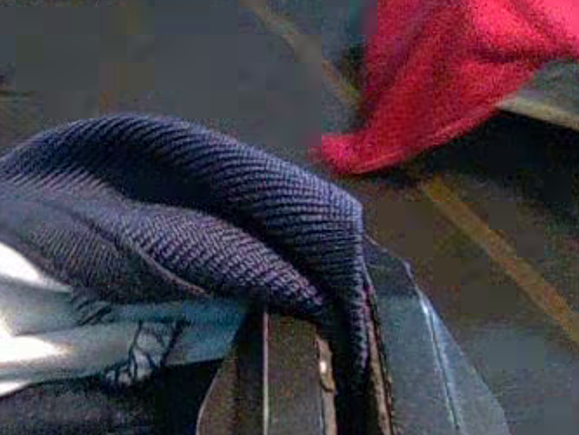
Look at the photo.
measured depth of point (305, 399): 7 cm
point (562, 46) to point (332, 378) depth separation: 109 cm
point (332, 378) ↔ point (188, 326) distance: 3 cm
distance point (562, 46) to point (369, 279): 120 cm
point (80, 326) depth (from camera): 10 cm
